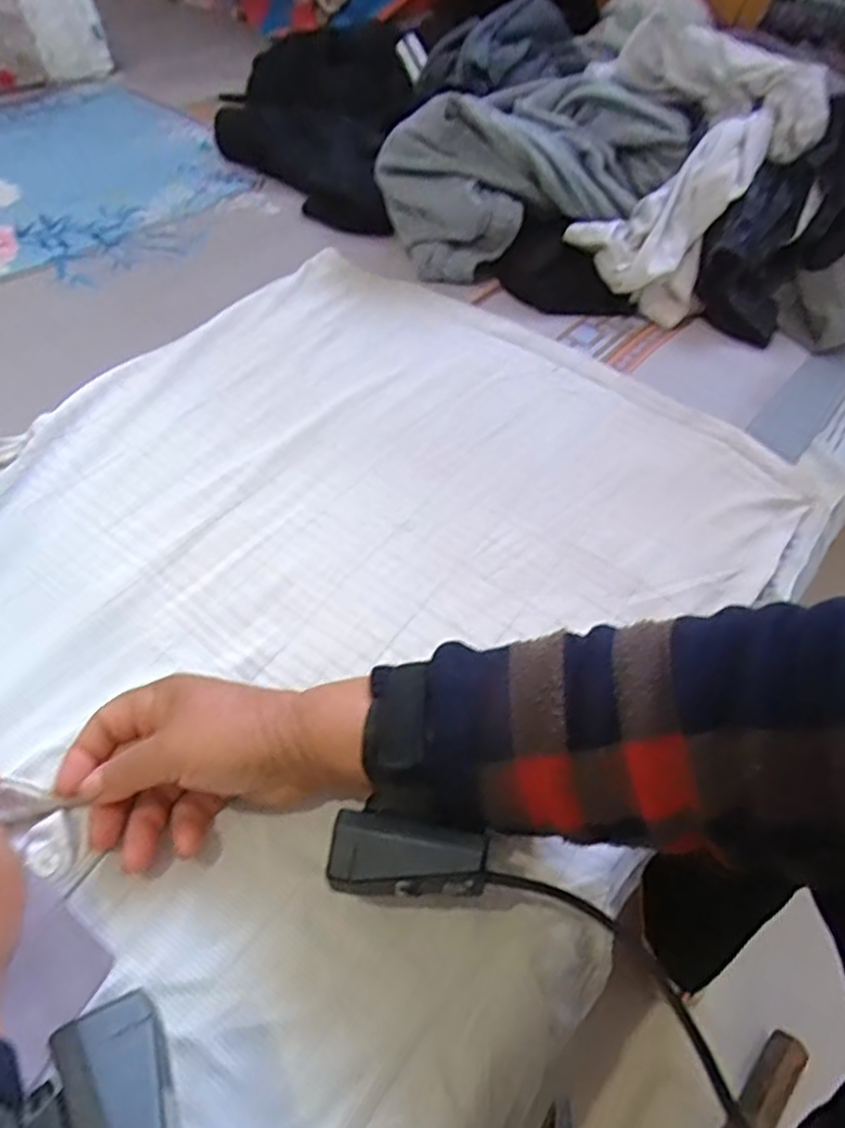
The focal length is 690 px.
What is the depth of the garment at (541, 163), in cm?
71.3
